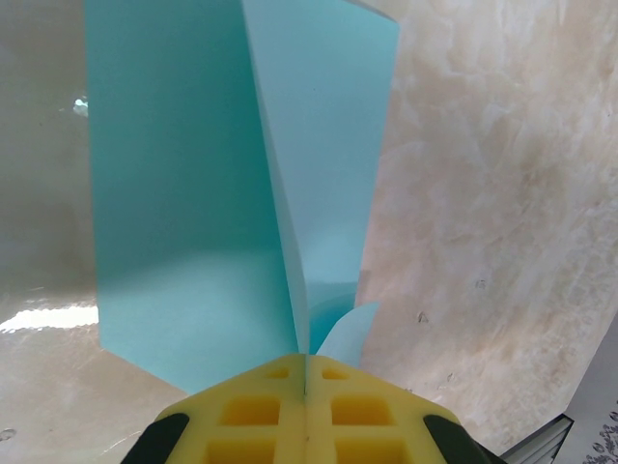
Q: distance between the spot at pixel (131, 28) and the light-blue paper at (194, 193), in millimetres? Digits only.
Answer:
40
Can you tell if the spot at pixel (313, 109) is closer to the camera than the spot at pixel (553, 319)? (yes/no)
Answer:
yes
Camera-wise, the light-blue paper at (194, 193) or the spot at pixel (131, 28), which is closer?
Answer:
spot at pixel (131, 28)
Let me know the depth of the spot at pixel (101, 54). [millimetres] Digits only.
Answer:
81
